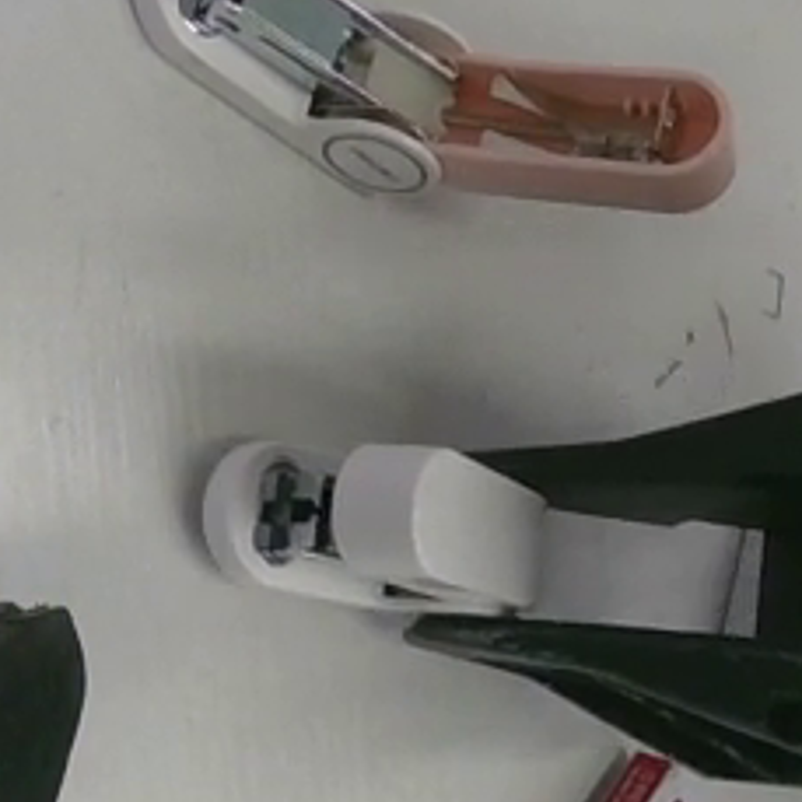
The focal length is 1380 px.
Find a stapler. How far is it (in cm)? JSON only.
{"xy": [386, 530], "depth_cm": 22.4}
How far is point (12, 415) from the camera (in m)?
0.225
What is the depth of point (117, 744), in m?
0.239
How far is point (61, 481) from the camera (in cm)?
23.1
